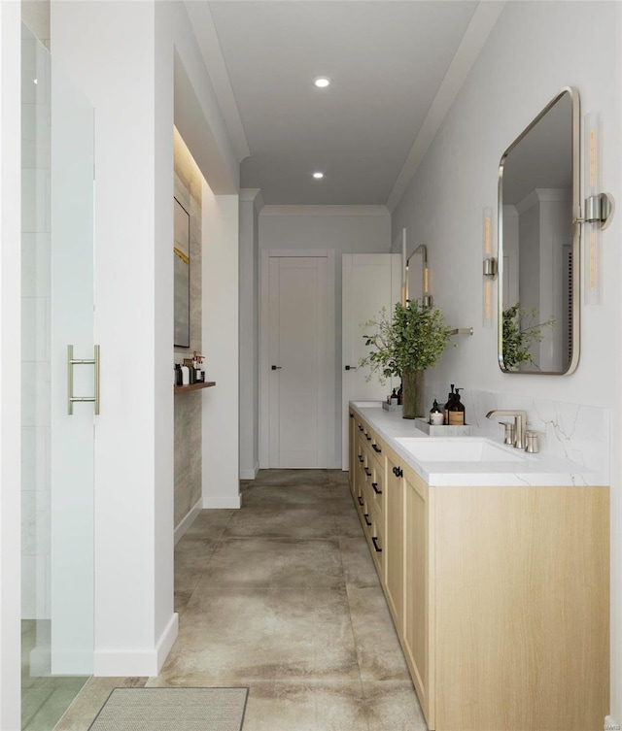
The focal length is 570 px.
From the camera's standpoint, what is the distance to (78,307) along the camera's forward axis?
192 cm

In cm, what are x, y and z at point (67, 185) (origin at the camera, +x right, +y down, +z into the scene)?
(-78, -58, 183)

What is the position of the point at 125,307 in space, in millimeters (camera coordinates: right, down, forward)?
(-673, -212, 2074)

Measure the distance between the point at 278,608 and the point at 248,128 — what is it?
3.17 metres

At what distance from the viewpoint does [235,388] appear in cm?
461

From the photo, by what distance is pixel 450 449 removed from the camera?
2529mm

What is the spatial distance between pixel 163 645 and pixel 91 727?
42 cm

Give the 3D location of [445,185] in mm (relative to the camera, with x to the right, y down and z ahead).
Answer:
(883, -1179, 3744)

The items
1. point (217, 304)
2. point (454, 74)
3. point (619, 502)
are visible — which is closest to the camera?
point (619, 502)

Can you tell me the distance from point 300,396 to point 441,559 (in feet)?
15.1

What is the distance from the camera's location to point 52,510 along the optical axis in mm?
1739

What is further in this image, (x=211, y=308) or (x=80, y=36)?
(x=211, y=308)

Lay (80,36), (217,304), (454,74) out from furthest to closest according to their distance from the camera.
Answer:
(217,304), (454,74), (80,36)

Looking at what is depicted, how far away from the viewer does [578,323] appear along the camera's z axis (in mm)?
1846

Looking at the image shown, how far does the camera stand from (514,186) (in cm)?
241

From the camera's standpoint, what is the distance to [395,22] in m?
2.81

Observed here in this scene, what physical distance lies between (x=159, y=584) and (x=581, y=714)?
146 cm

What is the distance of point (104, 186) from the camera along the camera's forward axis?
2078 mm

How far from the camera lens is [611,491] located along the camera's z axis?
5.35ft

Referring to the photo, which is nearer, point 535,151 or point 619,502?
point 619,502

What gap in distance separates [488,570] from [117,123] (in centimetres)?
196

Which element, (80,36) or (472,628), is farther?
(80,36)

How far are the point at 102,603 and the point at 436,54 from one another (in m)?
3.10
